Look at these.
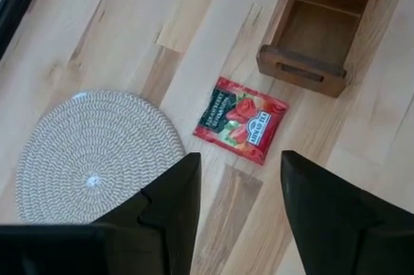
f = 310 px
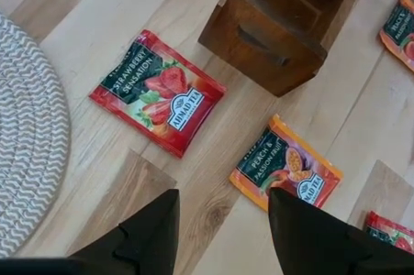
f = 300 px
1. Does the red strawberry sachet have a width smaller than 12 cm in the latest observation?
Yes.
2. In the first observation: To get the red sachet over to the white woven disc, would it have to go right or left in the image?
left
